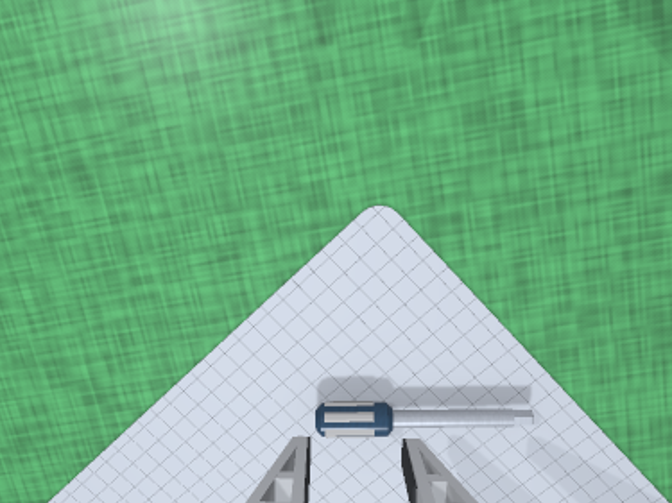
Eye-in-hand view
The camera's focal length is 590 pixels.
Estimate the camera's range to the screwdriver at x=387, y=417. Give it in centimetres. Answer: 30.2 cm.
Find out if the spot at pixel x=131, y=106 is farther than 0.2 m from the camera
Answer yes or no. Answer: Yes.
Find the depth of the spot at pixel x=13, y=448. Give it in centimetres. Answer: 33.4 cm.
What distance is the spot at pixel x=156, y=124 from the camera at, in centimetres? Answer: 28.9 cm.
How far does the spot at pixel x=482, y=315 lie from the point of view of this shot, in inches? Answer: 12.0 in.
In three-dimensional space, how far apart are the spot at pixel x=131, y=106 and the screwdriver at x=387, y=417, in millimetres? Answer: 203 mm.
